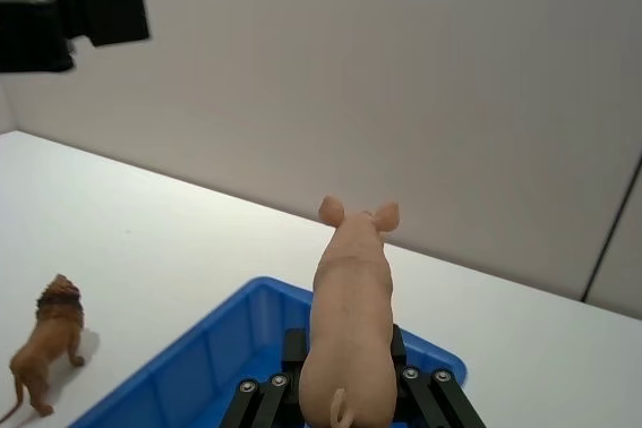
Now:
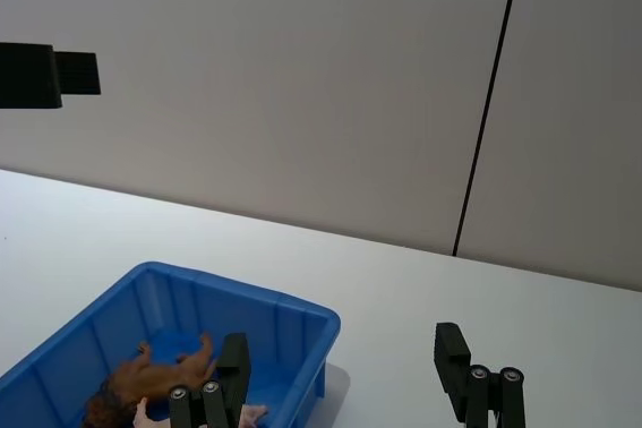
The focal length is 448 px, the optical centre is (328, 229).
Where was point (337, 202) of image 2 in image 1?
[454, 228]
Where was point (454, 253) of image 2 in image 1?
[583, 298]
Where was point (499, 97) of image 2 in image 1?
out of view
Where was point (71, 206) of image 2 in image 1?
[186, 205]
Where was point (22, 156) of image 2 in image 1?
[146, 153]
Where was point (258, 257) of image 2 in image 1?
hidden
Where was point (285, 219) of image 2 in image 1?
[394, 239]
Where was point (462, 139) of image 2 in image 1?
[613, 174]
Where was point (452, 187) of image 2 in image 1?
[592, 226]
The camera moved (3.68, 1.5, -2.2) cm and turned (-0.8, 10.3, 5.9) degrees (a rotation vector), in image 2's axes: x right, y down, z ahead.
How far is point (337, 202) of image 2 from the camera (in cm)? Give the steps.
Match in image 1: (454, 228)
Lens distortion: small
With the camera's turn undone = (454, 228) rotated by (0.8, -10.3, -5.9) degrees = (370, 213)
Parallax in x = 370 - 337 = 33 px
Pixels from centre = 370 - 328 = 42 px
Depth = (focal length * move right - pixels from centre * move ahead) / parallax = (448 * 3.68 - 42 * (-2.2)) / 33 = (1648.64 - (-92.4)) / 33 = 1741.04 / 33 = 52.8 cm
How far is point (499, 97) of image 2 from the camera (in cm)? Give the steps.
Match in image 1: out of view, so can't triangulate
Depth by eye ≈ 42.6 cm
